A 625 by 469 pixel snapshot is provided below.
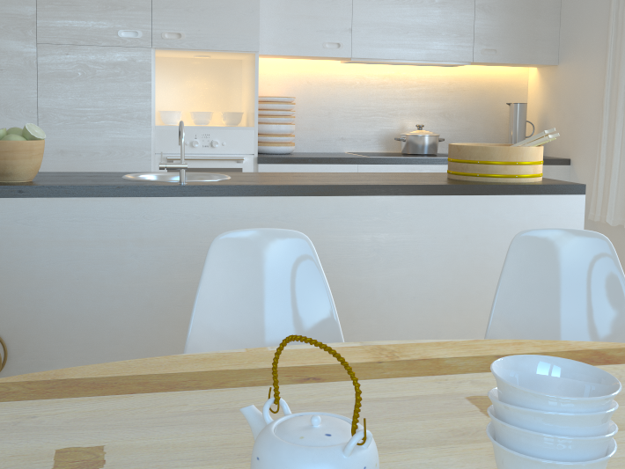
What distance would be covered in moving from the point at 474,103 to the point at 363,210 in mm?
2862

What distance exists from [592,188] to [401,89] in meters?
1.40

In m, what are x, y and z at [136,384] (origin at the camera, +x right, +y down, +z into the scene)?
(-0.30, 0.26, 1.35)

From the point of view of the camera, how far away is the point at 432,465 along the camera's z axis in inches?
41.8

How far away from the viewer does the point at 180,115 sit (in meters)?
4.61

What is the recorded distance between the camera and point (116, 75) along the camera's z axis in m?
4.22

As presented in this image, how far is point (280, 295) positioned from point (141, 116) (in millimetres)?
2578

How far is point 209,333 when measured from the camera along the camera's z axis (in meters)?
1.93

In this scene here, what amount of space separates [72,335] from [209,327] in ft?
2.87

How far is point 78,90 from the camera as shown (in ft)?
13.8

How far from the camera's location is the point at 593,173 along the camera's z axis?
468 centimetres

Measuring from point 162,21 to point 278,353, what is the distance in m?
3.64

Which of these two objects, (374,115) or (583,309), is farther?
(374,115)

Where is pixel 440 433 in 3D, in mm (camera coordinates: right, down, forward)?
(189, 292, 1168)

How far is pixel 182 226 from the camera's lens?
2634mm

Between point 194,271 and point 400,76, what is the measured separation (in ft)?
9.73

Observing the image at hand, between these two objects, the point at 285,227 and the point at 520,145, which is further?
the point at 520,145

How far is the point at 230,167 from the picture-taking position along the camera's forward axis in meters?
4.46

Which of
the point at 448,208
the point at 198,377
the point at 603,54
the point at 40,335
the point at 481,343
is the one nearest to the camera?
the point at 198,377

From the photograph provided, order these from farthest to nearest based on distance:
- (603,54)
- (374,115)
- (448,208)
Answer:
(374,115), (603,54), (448,208)

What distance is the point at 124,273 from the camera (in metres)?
2.61

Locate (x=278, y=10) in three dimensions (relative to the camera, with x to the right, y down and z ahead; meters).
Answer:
(-0.20, -1.33, 4.56)

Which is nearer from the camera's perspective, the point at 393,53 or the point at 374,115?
the point at 393,53
